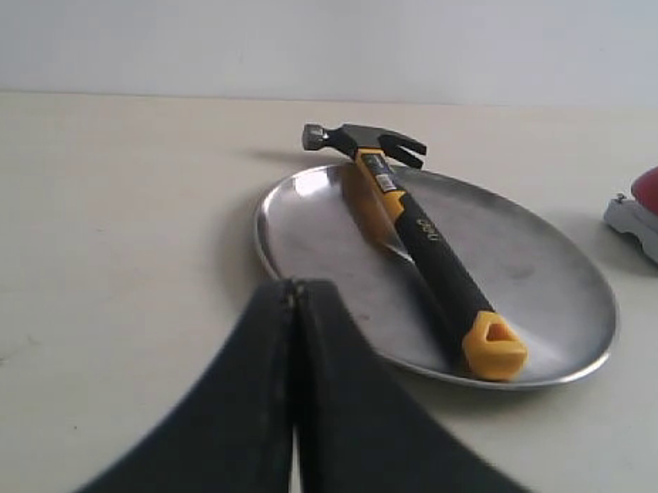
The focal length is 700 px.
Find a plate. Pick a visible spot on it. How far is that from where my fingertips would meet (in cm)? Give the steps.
Where the fingertips would meet: at (300, 330), depth ≈ 12.0 cm
Plate: at (530, 272), depth ≈ 52.5 cm
Forward = object depth - fingertip depth = 52.5 - 12.0 = 40.5 cm
Right of the fingertips ≈ 17.8 cm
Down from the fingertips ≈ 6.3 cm
Distance = sqrt(forward^2 + right^2 + down^2) = sqrt(40.5^2 + 17.8^2 + 6.3^2) = 44.7 cm
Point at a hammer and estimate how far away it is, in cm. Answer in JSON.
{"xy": [493, 350], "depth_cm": 39.3}
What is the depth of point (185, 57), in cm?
69.3
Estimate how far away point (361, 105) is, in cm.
78.3
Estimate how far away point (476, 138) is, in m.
0.76
